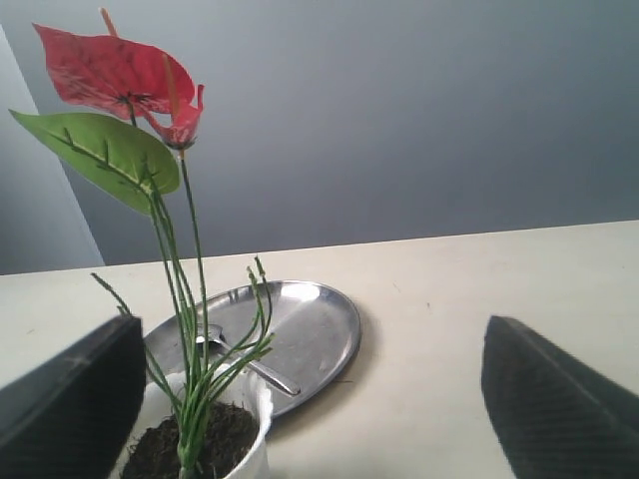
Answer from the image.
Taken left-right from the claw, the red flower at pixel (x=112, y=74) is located 13.4 centimeters to the left.
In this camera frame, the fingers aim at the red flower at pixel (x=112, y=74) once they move up.
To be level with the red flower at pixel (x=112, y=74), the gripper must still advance 24.4 centimeters.
